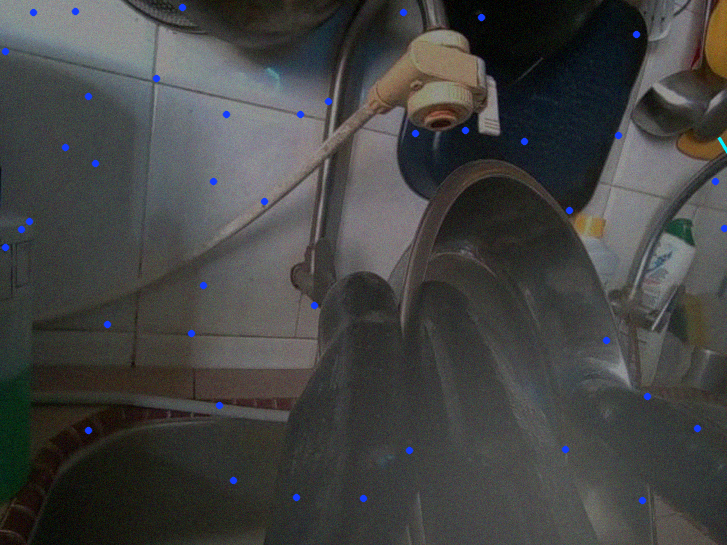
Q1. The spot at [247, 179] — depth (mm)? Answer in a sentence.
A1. It's 446 mm away.

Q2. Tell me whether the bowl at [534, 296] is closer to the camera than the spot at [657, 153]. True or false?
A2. true

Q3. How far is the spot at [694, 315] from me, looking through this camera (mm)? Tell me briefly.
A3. Approximately 635 mm.

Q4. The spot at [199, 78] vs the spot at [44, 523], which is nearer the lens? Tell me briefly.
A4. Closer: the spot at [44, 523]

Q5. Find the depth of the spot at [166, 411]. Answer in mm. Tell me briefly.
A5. Depth: 395 mm.

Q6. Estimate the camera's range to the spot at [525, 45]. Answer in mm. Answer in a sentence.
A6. That's 396 mm.

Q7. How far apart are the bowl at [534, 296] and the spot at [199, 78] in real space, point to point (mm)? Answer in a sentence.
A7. My estimate is 358 mm.

